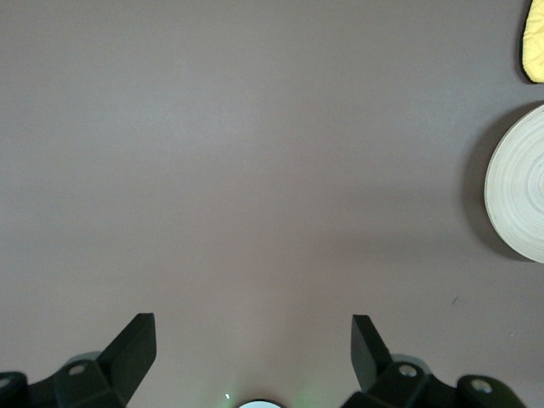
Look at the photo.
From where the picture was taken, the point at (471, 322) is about 66 cm away.
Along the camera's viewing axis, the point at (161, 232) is 67 cm out.
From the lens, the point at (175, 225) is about 66 cm away.
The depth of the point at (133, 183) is 66 cm.
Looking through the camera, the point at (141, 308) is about 70 cm away.
